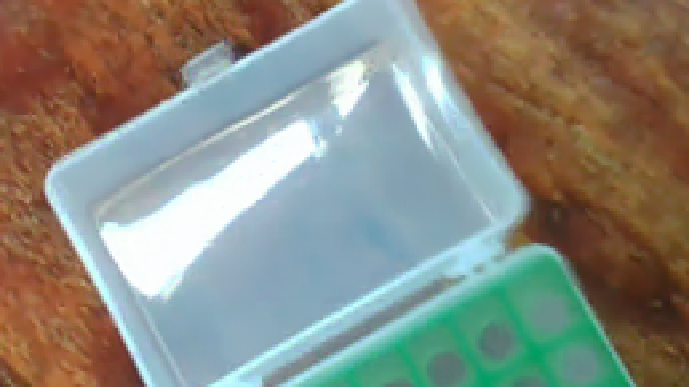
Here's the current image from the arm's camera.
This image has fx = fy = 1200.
Operator: So is point (599,92) further from the camera than 85 centimeters, would you say?
Robot: no
Operator: Tell me the distance between the camera and point (676,65).
Robot: 49.4 centimeters
Operator: How far from the camera would you say point (142,30) is?
Robot: 48.2 centimeters
Operator: Guess how far point (636,206) is from the lens.
Robot: 49.2 centimeters
Operator: How far is point (498,121) away from point (676,65)?
Robot: 7.3 centimeters
Operator: How far is point (124,121) from where the picture was taken?
Robot: 48.0 centimeters
Operator: what is distance of point (498,121) to the camera
Robot: 49.0 centimeters
